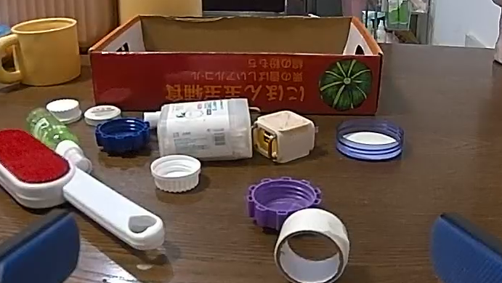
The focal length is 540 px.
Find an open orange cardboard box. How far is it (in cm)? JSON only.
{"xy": [235, 73], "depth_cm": 59.8}
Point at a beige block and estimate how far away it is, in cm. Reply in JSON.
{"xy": [285, 137], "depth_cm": 49.0}
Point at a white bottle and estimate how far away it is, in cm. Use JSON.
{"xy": [205, 129], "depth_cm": 48.0}
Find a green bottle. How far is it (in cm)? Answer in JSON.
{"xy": [49, 126], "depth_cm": 49.3}
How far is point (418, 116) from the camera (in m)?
0.611
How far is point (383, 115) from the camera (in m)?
0.616
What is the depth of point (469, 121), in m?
0.599
